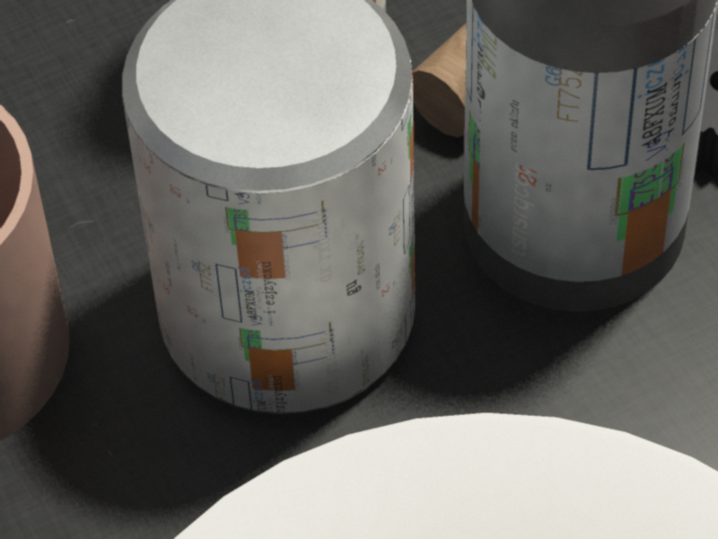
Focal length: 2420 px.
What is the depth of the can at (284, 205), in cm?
64.1
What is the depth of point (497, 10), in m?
0.61
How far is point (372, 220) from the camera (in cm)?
62.2
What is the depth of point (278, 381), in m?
0.66
